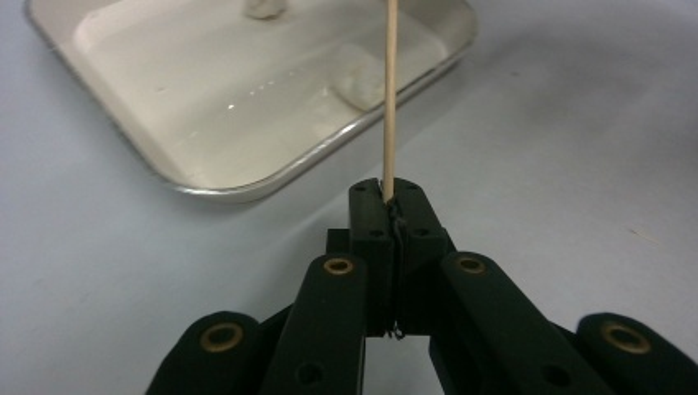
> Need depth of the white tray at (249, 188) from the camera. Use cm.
~11.1 centimeters
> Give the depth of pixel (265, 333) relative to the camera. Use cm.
~6.1 centimeters
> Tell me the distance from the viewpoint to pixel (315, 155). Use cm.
~12.3 centimeters
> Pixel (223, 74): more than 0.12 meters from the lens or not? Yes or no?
yes
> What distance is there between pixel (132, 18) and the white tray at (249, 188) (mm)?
~125 millimeters
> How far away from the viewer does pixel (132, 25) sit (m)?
~0.168 meters
